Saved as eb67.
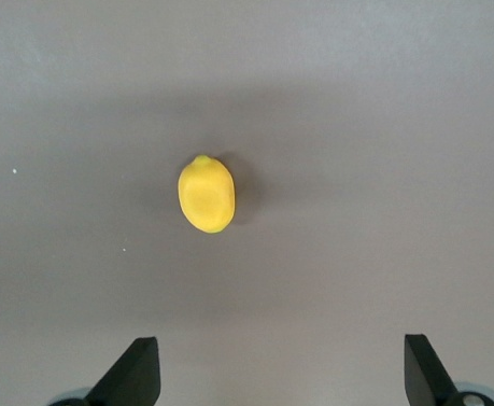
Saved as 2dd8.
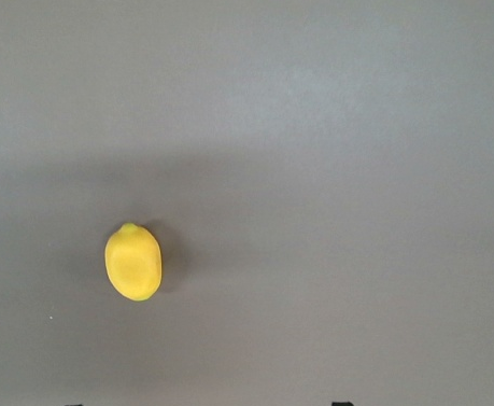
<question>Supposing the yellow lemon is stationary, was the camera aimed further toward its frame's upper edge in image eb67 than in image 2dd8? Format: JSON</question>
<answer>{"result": "no"}</answer>
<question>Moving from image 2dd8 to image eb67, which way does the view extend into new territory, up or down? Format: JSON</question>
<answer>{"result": "down"}</answer>
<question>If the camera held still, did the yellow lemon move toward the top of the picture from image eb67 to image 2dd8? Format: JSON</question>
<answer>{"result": "no"}</answer>
